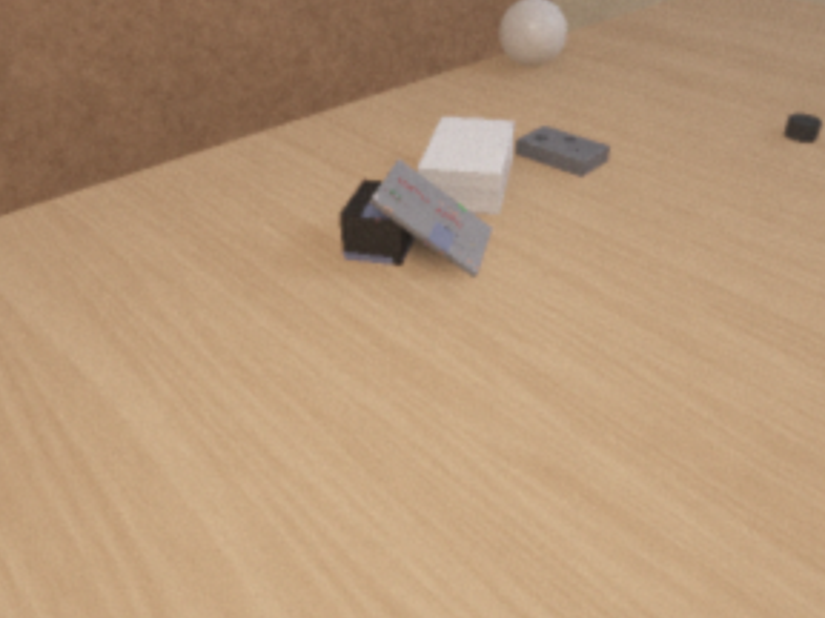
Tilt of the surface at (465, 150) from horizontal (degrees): 0°
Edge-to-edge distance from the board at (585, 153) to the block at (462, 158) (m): 0.010 m
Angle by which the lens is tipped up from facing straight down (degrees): 52°
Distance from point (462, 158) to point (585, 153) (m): 0.105 m
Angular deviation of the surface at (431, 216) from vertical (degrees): 55°
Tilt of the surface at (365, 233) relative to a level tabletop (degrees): 89°
